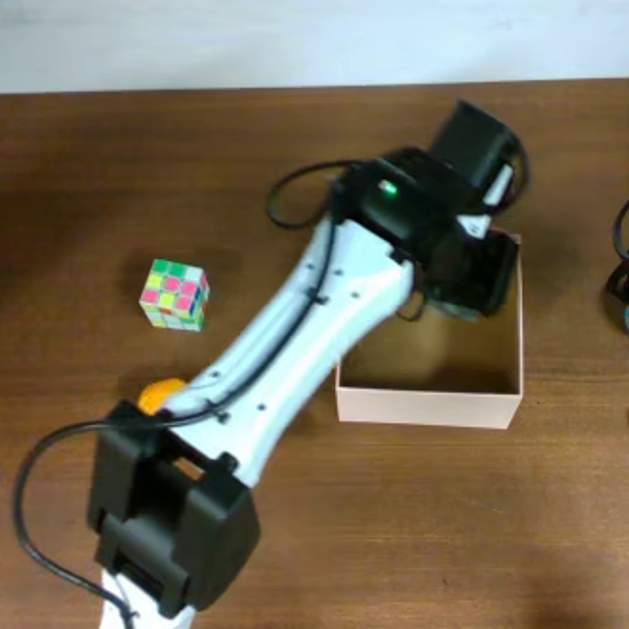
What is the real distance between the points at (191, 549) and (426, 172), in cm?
30.5
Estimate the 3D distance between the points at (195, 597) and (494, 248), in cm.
37.5
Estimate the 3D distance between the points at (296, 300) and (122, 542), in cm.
18.0
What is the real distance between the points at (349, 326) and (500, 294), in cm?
24.0
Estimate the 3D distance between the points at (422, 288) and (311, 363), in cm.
24.7
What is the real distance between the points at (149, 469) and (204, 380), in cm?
7.9
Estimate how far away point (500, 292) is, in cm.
73.9
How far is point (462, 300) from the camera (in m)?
0.728
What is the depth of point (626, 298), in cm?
72.4
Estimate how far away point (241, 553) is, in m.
0.538
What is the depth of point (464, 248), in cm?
68.4
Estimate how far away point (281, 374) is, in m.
0.505
